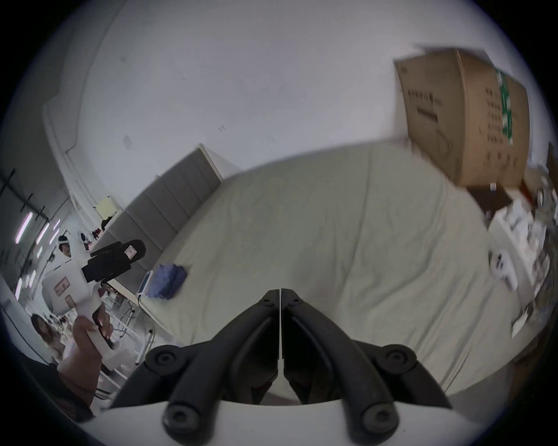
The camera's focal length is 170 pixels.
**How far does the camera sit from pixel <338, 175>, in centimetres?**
71.2 centimetres.

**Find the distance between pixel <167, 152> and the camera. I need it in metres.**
1.340 metres.

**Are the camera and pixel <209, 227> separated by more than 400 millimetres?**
Yes.

